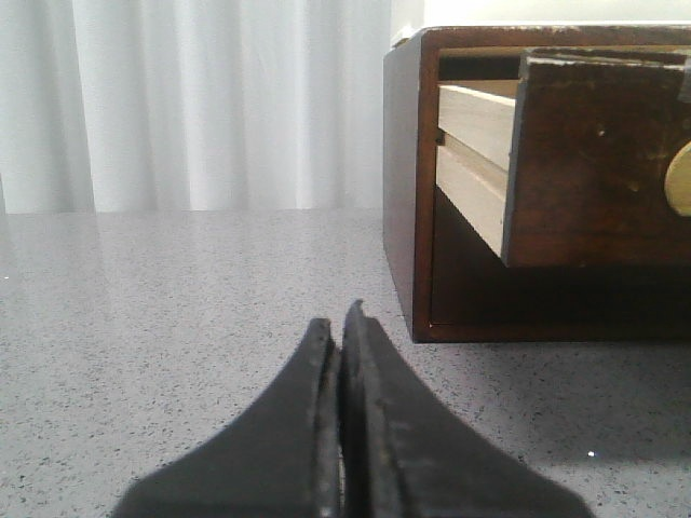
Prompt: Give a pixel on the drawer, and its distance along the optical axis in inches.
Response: column 583, row 162, 7.6 inches

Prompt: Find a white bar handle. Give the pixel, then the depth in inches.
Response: I don't see a white bar handle.

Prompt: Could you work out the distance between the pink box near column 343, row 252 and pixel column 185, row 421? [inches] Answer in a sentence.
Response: I can't see the pink box here.

